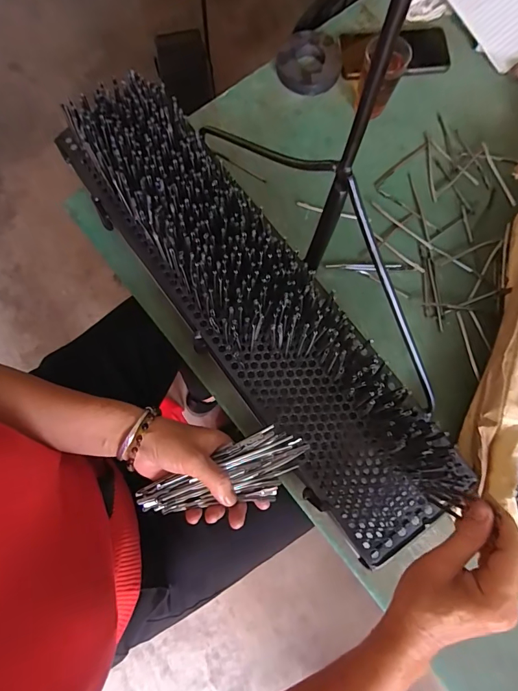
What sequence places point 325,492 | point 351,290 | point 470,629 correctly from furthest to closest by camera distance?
point 351,290
point 325,492
point 470,629

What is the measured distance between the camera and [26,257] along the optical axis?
1.223 metres

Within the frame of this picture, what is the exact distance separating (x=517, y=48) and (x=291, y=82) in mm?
346

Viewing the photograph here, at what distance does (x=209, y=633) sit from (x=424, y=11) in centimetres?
135.8

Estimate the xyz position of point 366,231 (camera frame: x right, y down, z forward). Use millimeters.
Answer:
(86, -91, 318)

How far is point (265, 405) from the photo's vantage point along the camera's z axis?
0.408m

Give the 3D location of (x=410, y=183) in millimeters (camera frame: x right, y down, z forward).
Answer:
(217, -231, 574)

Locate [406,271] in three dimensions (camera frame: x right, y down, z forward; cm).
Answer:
(20.0, -9.9, 53.7)

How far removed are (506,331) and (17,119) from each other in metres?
1.619

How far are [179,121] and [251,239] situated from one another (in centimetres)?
17.5

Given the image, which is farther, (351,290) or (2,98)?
(2,98)

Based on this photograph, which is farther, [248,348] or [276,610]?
[276,610]

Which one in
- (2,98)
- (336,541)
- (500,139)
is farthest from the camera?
(2,98)

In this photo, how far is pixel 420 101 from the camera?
599mm

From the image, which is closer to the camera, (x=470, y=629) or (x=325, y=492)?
(x=470, y=629)

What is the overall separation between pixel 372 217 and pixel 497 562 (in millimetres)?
433

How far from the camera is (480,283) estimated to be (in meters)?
0.535

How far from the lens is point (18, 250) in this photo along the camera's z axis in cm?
122.3

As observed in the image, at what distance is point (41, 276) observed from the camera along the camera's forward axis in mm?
1223

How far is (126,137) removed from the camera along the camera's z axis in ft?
1.421

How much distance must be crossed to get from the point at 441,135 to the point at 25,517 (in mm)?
697

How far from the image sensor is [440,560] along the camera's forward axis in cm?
29.6

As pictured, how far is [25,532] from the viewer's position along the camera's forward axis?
0.889 feet
